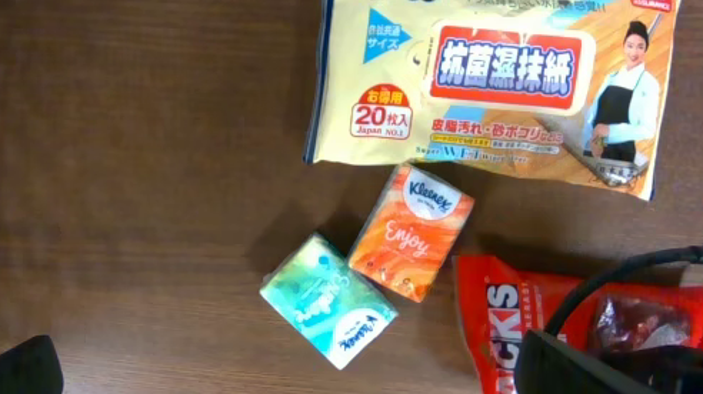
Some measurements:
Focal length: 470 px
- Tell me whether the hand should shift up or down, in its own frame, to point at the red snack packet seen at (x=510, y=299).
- down
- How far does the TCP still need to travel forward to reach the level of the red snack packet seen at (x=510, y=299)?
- 144 millimeters
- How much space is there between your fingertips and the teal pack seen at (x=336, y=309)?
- 204 millimeters
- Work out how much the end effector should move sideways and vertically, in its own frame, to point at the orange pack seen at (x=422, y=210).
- 82 millimeters to the right and 64 millimeters down
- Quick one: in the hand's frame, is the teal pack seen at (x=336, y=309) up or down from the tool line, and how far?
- 122 millimeters down
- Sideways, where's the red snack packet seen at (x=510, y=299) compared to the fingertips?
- 128 millimeters to the right
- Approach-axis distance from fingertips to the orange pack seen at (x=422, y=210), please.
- 186 millimeters
